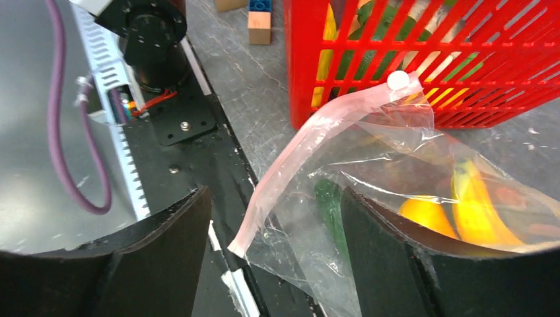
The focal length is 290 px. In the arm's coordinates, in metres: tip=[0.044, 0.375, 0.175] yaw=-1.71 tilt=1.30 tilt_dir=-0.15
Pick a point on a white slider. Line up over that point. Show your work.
White slider: at (397, 80)
Spot straight below the gripper: (270, 237)
Offset right in the picture ≈ 0.095 m
Offset up in the picture ≈ 0.099 m
Picture right, in the arm's axes = (cos(yaw), sin(yaw)) = (cos(-1.71), sin(-1.71)) = (-0.139, -0.990)
Picture up, in the arm's axes = (-sin(yaw), cos(yaw)) = (0.990, -0.139)
Move = offset right · picture right + offset up · picture up = 0.095 · (-0.139, -0.990) + 0.099 · (0.990, -0.139) = (0.085, -0.108) m
New position = tip + move = (0.044, 0.375) + (0.085, -0.108) = (0.129, 0.267) m
Distance to move = √(0.085² + (-0.108)²) = 0.137 m
Lined up already (within 0.02 m)? 0.137 ≥ 0.02, so no
